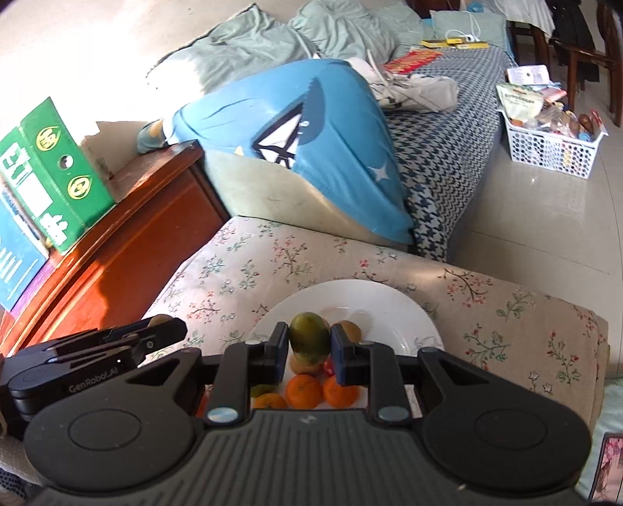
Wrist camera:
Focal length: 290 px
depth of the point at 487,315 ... 23.4 cm
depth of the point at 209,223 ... 50.0 cm
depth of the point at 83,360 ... 12.3 cm
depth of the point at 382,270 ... 31.2 cm
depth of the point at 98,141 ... 58.3 cm
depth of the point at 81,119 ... 52.7 cm
